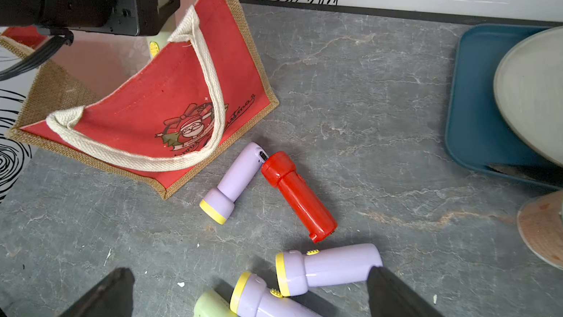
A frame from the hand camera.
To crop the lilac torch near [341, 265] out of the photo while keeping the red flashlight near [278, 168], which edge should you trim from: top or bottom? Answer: Bottom.
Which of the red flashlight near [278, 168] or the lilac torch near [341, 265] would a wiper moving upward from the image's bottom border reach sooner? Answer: The lilac torch.
